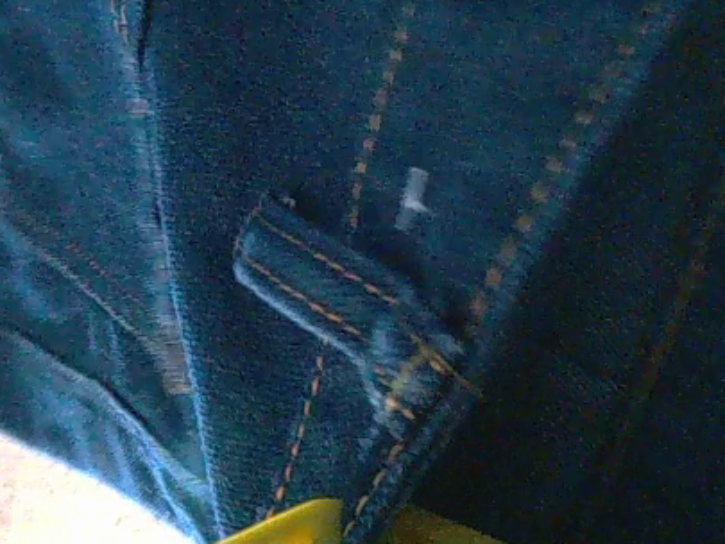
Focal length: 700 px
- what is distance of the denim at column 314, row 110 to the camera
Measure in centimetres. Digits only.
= 13.4
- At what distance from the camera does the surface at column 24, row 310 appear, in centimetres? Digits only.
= 23.2
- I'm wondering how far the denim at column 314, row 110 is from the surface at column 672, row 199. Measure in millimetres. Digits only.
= 65
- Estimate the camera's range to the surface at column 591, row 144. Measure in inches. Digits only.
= 4.1
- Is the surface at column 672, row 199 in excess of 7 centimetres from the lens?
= yes
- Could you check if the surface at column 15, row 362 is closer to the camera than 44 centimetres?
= yes
